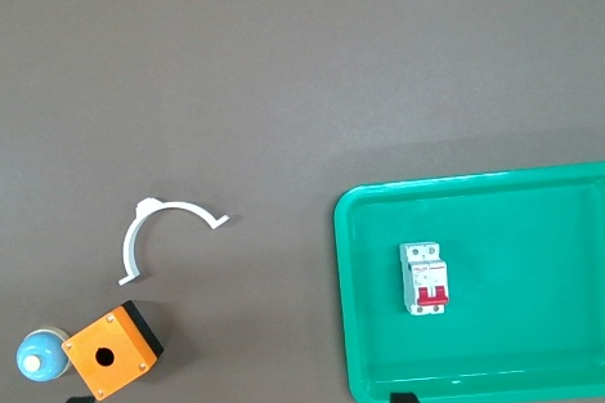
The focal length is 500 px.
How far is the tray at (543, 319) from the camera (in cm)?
57.0
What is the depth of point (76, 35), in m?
0.585
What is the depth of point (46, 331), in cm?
60.5
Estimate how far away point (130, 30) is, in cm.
58.1
